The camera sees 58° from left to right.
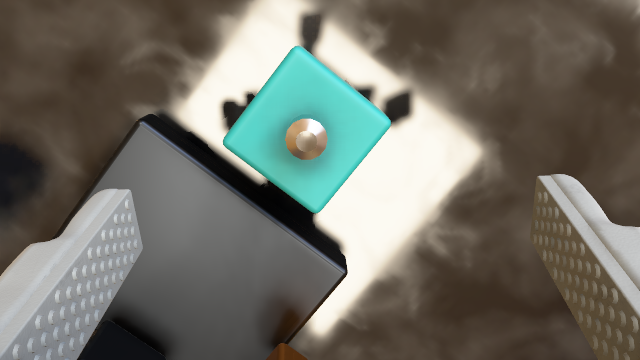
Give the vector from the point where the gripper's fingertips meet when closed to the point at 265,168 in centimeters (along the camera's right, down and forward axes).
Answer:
(-2.5, -1.4, 7.0)

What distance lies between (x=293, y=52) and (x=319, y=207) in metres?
0.063

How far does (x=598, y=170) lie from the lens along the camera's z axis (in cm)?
28.6

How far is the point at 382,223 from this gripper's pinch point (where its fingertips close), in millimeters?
131

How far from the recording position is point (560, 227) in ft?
0.451

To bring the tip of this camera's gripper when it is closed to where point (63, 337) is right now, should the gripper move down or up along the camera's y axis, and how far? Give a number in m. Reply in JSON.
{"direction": "down", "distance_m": 0.024}

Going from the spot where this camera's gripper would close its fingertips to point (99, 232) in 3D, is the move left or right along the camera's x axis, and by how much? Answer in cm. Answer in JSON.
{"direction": "left", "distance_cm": 5.7}

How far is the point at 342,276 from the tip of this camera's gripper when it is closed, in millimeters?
116

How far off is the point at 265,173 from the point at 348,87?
0.157 ft

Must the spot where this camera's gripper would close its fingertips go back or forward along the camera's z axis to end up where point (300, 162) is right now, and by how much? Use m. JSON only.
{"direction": "forward", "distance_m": 0.070}

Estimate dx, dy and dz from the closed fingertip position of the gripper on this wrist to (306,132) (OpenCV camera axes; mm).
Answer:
(-8, -27, 51)

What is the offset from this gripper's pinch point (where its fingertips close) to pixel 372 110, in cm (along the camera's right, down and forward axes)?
(1.8, -3.7, 6.6)

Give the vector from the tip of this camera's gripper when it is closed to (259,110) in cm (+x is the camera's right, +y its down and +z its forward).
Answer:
(-2.7, -3.7, 6.4)

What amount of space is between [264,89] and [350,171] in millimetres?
47

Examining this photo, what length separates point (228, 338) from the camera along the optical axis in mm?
281

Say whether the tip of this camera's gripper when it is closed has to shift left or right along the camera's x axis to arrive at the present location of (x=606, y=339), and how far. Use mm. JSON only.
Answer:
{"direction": "right", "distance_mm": 54}

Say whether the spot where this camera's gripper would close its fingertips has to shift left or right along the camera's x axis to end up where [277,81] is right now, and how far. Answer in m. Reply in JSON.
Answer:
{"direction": "left", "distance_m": 0.020}

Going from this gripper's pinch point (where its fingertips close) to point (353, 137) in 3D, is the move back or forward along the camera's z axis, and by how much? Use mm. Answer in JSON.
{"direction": "forward", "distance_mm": 68}

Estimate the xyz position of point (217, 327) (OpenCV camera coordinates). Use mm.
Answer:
(-49, 71, 279)

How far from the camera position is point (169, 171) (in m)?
0.260
